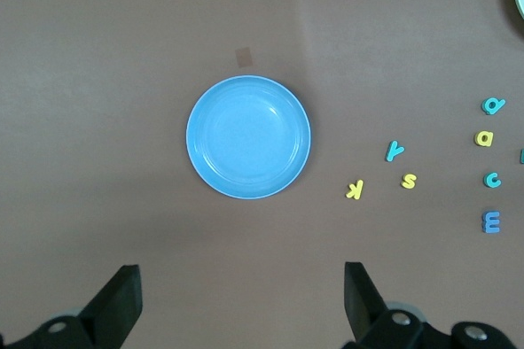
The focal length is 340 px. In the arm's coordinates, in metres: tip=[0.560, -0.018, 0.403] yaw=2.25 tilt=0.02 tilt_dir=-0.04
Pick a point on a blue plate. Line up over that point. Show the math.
Blue plate: pixel (248, 129)
Where the gripper would land: (263, 152)
Gap right in the picture ~ -0.025 m
Gap up in the picture ~ 0.038 m
Picture right, in the arm's axes = (cos(yaw), sin(yaw)) = (cos(2.25), sin(2.25)) = (-0.628, 0.778)
Picture up, in the arm's axes = (-sin(yaw), cos(yaw)) = (-0.778, -0.628)
Move = gap right * picture right + gap up * picture up = -0.025 * (-0.628, 0.778) + 0.038 * (-0.778, -0.628) = (-0.014, -0.043) m
Target = tip + move = (0.560, -0.018) + (-0.014, -0.043) = (0.546, -0.061) m
Length of the move = sqrt((-0.014)**2 + (-0.043)**2) = 0.045 m
Lined up to begin with (within 0.02 m)? 0.045 >= 0.02, so no
